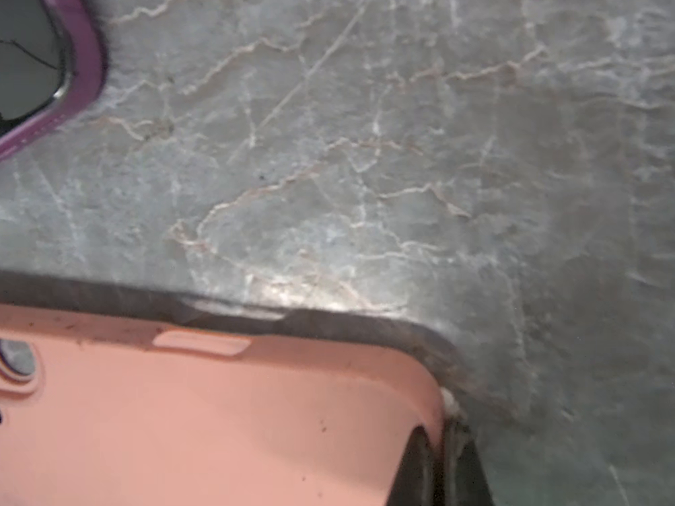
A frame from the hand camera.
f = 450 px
i need the depth for the surface at (33, 269)
Report lengths in centimeters. Answer: around 13.7 centimetres
Does the surface at (112, 421) appear closer to the camera than the surface at (274, 200) in this picture? Reply YES or NO. Answer: NO
Quick one: the surface at (252, 405) or the surface at (390, 115), which is farther out from the camera? Answer: the surface at (252, 405)
From the camera's point of view, is the surface at (261, 245) more than 4.3 centimetres away? Reply YES or NO. Answer: YES
Give the depth of the surface at (429, 190) relative to the camera. Report lengths in centimeters. Answer: around 8.6 centimetres
I need the actual distance from the surface at (261, 245) to the surface at (274, 200), not the on-screen one. Report lengths in centimeters. Answer: around 1.0 centimetres
Quick check: how far is the surface at (252, 405) from the surface at (390, 115)? Report lengths in centimeters. Answer: around 6.9 centimetres
